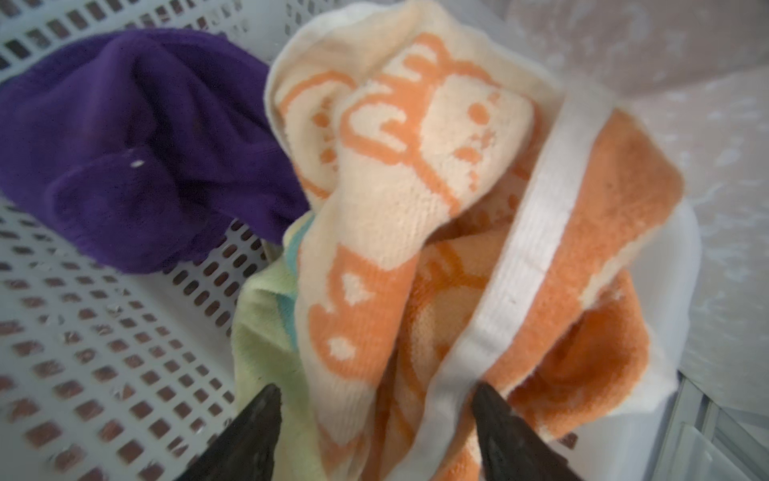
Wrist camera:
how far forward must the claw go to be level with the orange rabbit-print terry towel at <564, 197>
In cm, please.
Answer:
Only counting the approach direction, the orange rabbit-print terry towel at <564, 197> is forward of the fingertip plane by 0.6 cm.
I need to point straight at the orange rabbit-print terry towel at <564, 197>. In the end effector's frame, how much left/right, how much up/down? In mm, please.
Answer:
The sideways and vertical offset from the gripper's axis to the orange rabbit-print terry towel at <564, 197> is 51 mm right and 65 mm up.
